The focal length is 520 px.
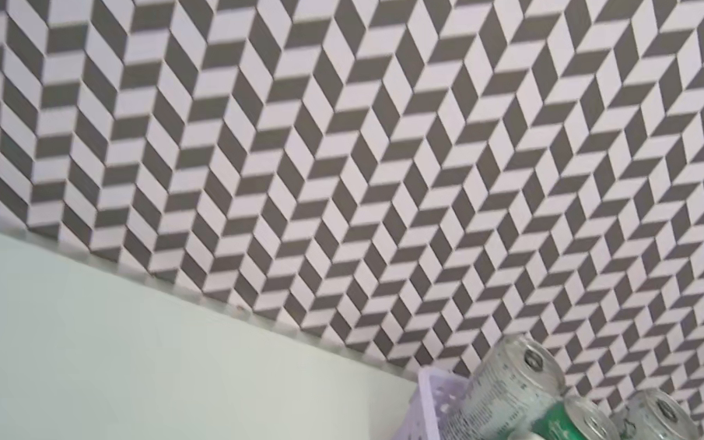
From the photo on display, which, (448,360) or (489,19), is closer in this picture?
(489,19)

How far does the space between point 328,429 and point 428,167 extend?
0.751 ft

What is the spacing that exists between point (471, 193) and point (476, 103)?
0.073 metres

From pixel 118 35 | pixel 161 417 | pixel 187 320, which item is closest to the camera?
pixel 161 417

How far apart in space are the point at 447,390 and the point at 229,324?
20.6 cm

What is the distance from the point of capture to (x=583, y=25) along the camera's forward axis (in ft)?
1.381

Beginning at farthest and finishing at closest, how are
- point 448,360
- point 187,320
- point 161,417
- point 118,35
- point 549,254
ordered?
point 448,360
point 549,254
point 187,320
point 118,35
point 161,417

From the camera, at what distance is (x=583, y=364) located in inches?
22.18

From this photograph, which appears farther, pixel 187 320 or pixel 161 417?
pixel 187 320

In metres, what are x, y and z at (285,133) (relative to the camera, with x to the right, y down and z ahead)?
(-0.051, -0.061, 0.447)

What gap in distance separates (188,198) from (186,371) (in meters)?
0.140

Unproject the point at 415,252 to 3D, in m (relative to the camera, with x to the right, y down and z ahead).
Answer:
(0.063, 0.033, 0.497)

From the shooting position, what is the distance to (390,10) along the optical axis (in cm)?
41.3

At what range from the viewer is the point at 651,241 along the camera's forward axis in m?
0.503

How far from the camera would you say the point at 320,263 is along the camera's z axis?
1.631 feet

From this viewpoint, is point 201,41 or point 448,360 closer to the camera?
point 201,41

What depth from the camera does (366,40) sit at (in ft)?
1.380

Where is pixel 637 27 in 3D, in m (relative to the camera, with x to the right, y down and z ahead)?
(0.219, -0.132, 0.423)

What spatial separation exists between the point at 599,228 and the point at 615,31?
6.32 inches

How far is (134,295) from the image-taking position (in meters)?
0.448

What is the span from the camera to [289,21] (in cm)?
41.3

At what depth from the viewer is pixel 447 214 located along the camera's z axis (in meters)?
0.483

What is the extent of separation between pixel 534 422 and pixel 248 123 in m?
0.307
